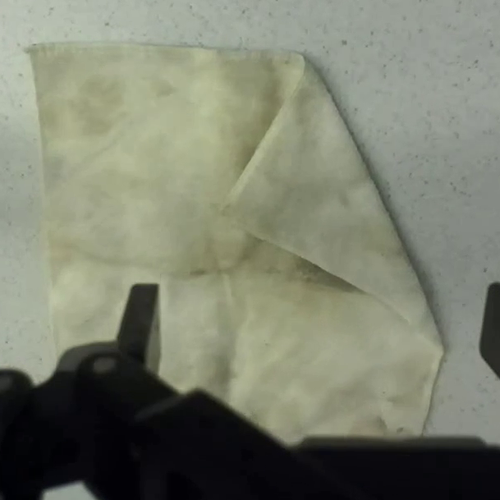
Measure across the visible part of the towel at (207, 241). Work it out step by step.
Physical size ≈ 23.8 cm
Endpoints: (49, 254), (393, 226)
Size in pixels = sqrt((393 - 49)^2 + (254 - 226)^2) = 345 px
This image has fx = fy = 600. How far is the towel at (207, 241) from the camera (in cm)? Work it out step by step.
Depth = focal length * physical size / size in pixels = 600 * 23.8 / 345 = 41.4 cm
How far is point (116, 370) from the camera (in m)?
0.114
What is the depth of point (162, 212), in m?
0.409
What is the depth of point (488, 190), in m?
0.382
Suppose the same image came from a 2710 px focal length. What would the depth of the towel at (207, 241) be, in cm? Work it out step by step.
Depth = focal length * physical size / size in pixels = 2710 * 23.8 / 345 = 187.0 cm
